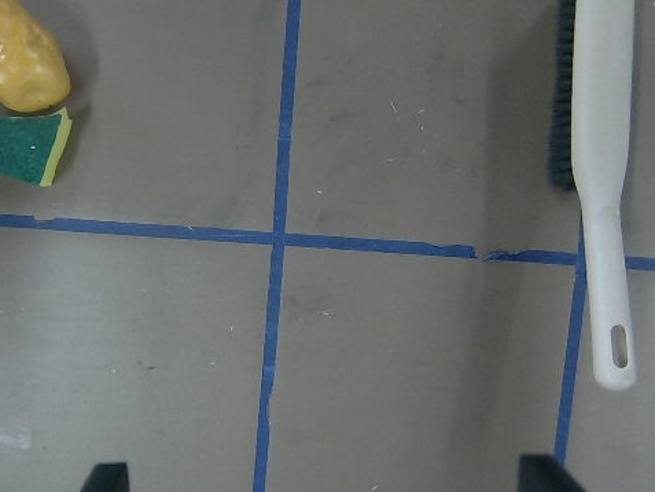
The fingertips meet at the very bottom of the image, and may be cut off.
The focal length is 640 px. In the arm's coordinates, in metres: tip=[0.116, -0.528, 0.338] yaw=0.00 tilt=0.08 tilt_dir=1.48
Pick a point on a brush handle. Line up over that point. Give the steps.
Brush handle: at (606, 0)
Where the gripper would land: (288, 308)
Error right in the picture ≈ 0.213 m
Error up in the picture ≈ 0.208 m
Picture right, in the arm's axes = (cos(yaw), sin(yaw)) = (cos(0.00), sin(0.00)) = (1.000, 0.000)
Picture up, in the arm's axes = (-sin(yaw), cos(yaw)) = (0.000, 1.000)
Move = error right * picture right + error up * picture up = 0.213 * (1.000, 0.000) + 0.208 * (0.000, 1.000) = (0.213, 0.208) m
Target = tip + move = (0.116, -0.528) + (0.213, 0.208) = (0.329, -0.320) m
Length of the move = sqrt(0.213^2 + 0.208^2) = 0.298 m
Lined up already (within 0.02 m)? 0.298 >= 0.02, so no
